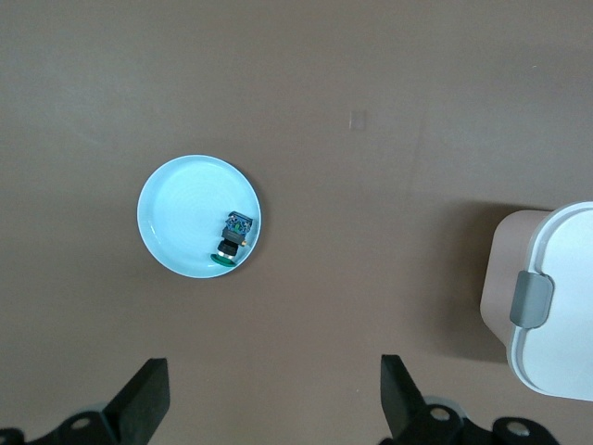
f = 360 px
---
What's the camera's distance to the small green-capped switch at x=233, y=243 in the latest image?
0.529 m

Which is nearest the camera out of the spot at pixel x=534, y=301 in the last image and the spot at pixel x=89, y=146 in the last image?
the spot at pixel x=534, y=301 in the last image

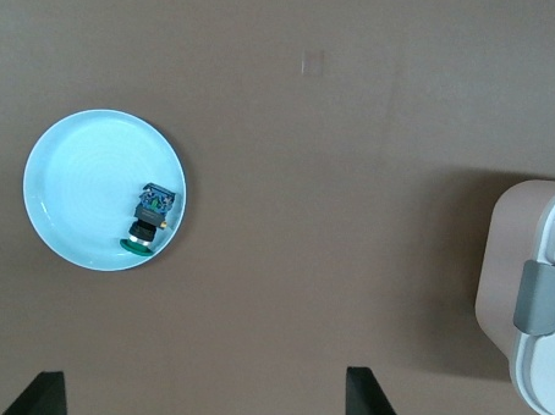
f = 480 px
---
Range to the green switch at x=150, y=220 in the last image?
0.515 m

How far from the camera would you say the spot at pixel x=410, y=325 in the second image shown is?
0.585 m

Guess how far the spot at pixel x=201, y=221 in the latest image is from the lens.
0.547 m

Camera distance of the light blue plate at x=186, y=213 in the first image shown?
0.544 m

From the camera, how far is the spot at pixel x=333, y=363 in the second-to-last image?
0.580 m

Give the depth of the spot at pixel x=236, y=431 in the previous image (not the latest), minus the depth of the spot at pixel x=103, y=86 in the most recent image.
0.089 m

